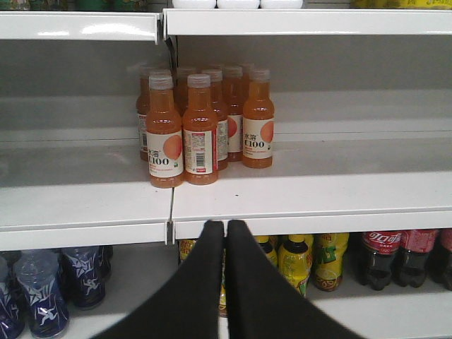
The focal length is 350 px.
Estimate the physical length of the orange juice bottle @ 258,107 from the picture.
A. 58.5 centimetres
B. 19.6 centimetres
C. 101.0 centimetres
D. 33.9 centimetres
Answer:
B
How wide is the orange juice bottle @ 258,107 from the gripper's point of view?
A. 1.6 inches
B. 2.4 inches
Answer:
B
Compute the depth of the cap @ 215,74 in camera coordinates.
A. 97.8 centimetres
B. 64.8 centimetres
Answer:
B
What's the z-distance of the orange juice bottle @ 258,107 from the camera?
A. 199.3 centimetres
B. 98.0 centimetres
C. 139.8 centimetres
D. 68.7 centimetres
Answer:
D
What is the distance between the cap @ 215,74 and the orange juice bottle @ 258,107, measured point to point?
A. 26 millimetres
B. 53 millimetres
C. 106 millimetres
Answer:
C
